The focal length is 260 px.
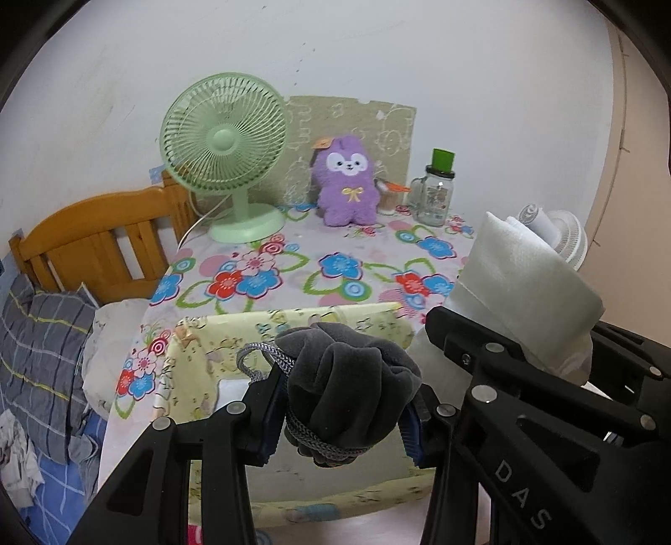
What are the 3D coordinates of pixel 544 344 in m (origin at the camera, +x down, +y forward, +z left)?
(0.018, 0.069, -0.074)

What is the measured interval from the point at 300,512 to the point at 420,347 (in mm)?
109

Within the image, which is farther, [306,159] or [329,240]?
[306,159]

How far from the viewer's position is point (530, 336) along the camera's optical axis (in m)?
0.075

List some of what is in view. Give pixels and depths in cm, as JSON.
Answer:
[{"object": "floral table", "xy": [294, 273], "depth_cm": 41.1}, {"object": "bunched grey fleece pouch", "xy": [350, 386], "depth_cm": 7.7}, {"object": "yellow fabric box", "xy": [197, 369], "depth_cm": 19.5}]

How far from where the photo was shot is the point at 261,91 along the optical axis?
29.3cm

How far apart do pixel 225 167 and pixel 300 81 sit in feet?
1.007

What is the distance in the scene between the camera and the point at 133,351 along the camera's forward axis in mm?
263

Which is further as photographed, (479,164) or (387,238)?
(479,164)

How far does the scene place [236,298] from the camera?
0.357 metres

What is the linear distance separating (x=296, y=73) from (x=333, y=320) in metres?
0.562

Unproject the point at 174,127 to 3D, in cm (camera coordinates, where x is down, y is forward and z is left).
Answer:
(-25.6, 27.8, 25.3)

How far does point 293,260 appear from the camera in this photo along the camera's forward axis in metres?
0.439

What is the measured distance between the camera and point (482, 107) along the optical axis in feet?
1.663

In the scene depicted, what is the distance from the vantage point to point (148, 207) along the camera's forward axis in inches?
19.83

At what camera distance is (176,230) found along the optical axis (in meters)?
0.563

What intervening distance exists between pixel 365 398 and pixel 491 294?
66mm

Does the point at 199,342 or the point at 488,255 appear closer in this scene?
the point at 488,255
